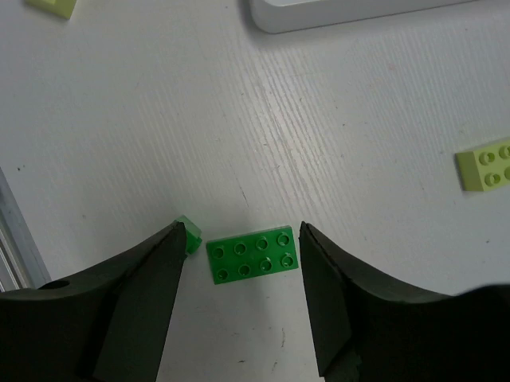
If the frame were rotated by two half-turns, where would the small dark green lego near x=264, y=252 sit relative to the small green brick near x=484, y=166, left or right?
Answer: left
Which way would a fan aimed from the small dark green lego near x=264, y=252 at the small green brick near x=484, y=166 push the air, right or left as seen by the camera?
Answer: right
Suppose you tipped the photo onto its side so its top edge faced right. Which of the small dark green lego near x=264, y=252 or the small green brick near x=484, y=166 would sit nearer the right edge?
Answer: the small green brick
